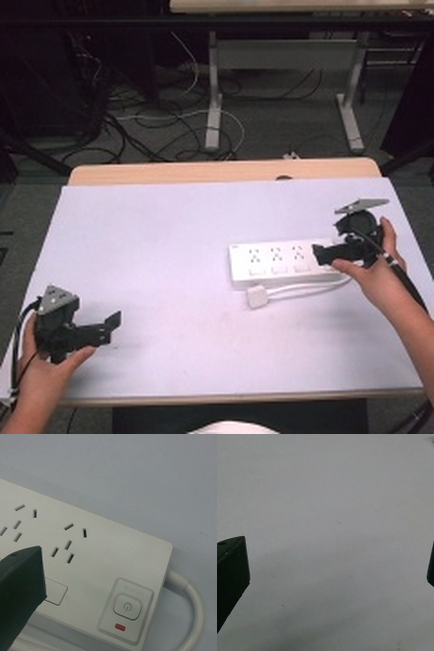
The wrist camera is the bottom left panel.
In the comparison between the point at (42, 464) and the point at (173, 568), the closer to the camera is the point at (173, 568).
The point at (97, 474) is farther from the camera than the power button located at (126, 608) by 3.2 in.
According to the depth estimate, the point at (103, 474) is 8.9 in from the camera.
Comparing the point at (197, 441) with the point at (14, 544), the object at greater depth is the point at (197, 441).
